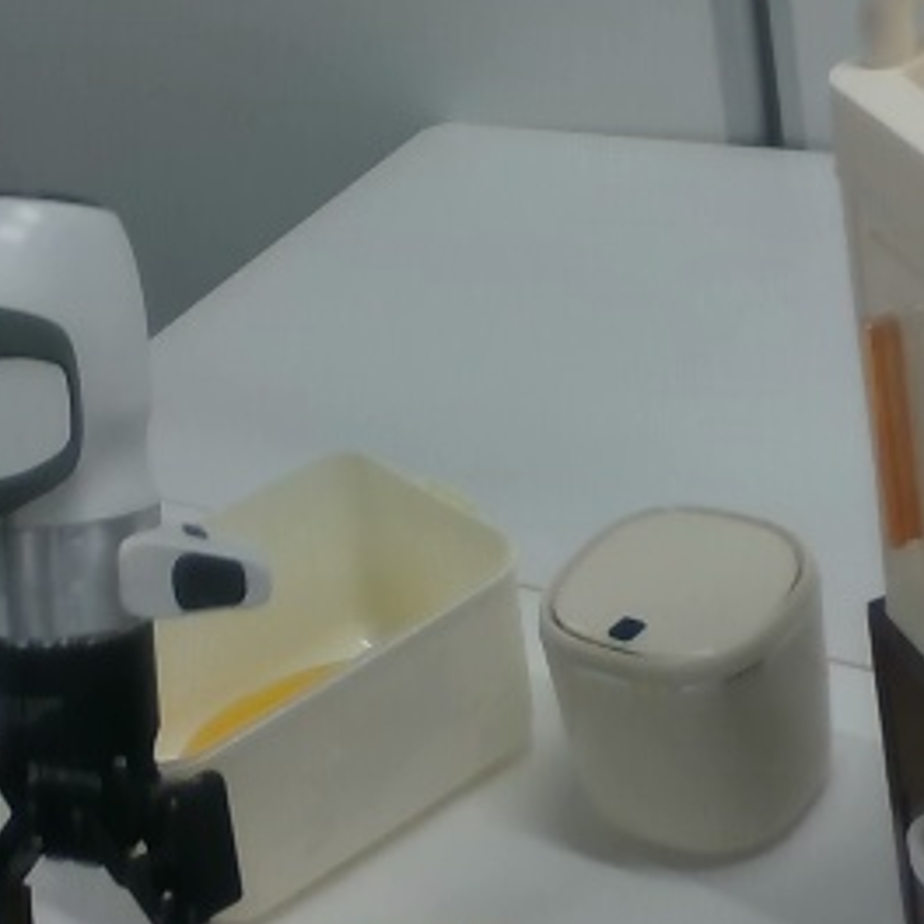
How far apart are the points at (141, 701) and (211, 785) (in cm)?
4.6
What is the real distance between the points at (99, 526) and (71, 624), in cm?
4.2
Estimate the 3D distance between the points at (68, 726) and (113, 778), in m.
0.03
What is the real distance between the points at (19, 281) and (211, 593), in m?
0.15
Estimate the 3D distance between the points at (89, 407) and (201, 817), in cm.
17.8
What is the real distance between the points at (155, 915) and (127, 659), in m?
0.11
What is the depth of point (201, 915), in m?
0.89
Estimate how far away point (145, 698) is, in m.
0.90
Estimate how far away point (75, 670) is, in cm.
87.9
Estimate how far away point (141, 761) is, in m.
0.90
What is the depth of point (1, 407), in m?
0.80
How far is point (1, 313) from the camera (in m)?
0.82
